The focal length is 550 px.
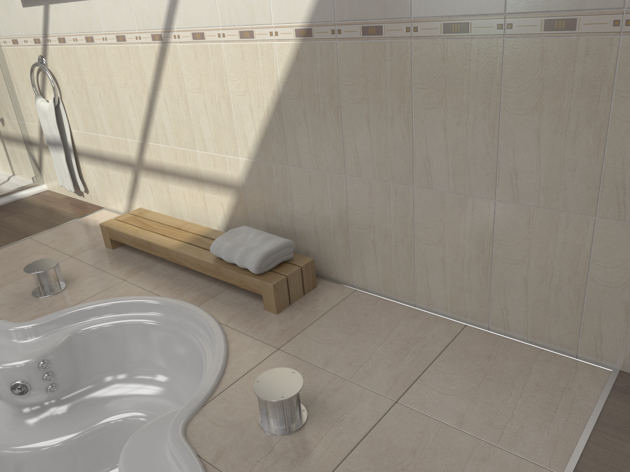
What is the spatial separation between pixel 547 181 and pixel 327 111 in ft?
2.77

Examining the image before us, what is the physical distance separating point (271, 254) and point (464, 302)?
776 millimetres

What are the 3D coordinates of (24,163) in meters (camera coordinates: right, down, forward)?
(-2.07, -0.52, 3.89)

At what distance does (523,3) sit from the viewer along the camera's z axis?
150 centimetres

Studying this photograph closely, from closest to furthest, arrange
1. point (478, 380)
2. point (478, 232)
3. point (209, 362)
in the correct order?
1. point (478, 380)
2. point (478, 232)
3. point (209, 362)

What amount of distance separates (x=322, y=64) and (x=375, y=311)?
97 cm

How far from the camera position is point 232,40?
2.26m

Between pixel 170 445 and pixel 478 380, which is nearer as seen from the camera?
pixel 170 445

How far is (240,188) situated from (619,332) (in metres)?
1.66

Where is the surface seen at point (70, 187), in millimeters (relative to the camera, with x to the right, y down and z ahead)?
(-1594, -319, 3556)

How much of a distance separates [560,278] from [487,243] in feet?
0.83

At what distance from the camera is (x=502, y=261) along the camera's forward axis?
1848mm

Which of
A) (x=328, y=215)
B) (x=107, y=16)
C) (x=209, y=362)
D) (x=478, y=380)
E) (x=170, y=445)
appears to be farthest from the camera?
(x=107, y=16)

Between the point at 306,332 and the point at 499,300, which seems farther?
the point at 306,332

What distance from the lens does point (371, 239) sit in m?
2.19

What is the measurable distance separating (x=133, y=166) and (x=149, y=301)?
1080 mm

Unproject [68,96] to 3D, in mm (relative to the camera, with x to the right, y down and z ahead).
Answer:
(-1493, -848, 3306)

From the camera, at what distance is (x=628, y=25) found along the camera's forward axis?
4.50 ft

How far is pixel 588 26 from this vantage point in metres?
1.43

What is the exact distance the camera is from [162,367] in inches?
95.6

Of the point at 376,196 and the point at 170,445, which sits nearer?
the point at 170,445

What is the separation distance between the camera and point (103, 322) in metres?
2.36

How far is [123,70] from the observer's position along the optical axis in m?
2.84
